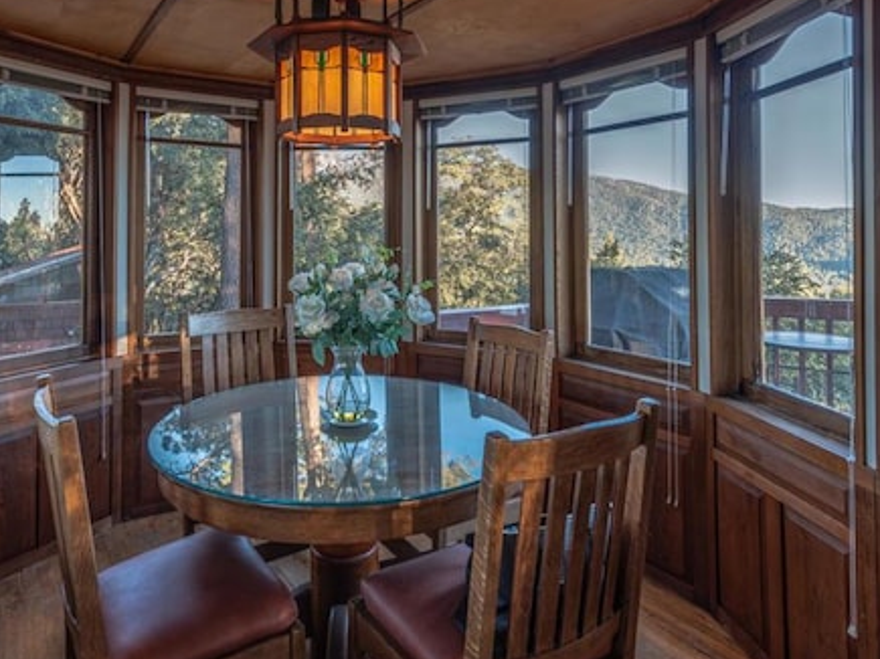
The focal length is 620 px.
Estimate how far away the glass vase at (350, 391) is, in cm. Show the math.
Endpoints: (347, 346), (347, 427)
True size ≈ 29.4 cm
Size in pixels = 427 - 346 = 81 px
Distance from the camera = focal length × true size / size in pixels = 620 × 29.4 / 81 = 225.0 cm
